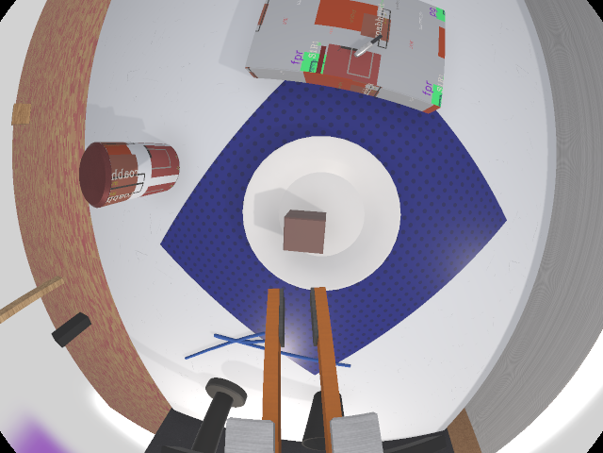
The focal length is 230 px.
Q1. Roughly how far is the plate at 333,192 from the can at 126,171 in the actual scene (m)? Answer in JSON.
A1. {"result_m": 0.218}

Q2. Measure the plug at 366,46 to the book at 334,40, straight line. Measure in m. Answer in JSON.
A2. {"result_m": 0.034}

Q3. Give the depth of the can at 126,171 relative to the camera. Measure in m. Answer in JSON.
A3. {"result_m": 0.169}

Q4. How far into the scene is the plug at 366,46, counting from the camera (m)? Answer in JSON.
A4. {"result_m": 0.167}

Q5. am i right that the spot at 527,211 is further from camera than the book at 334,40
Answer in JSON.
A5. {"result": true}

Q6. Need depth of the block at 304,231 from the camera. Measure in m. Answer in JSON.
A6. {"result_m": 0.221}

